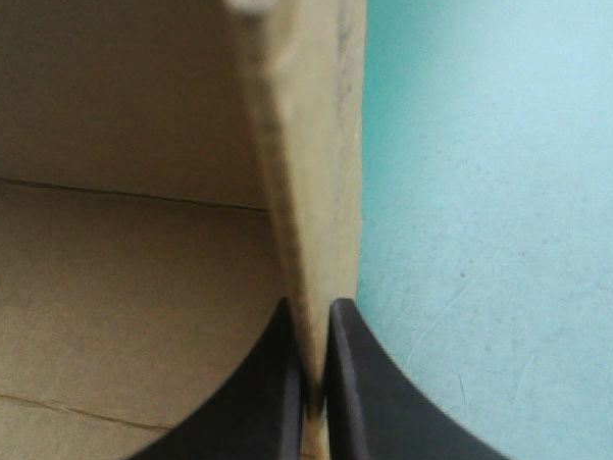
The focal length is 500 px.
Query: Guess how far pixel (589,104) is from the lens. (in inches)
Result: approximately 12.3 in
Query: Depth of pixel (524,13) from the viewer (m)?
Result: approximately 0.361 m
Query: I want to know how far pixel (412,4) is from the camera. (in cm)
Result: approximately 38.1 cm
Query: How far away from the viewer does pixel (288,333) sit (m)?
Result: approximately 0.101 m
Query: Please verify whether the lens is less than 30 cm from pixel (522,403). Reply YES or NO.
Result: YES
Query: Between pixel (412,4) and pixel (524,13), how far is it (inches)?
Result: approximately 3.2 in
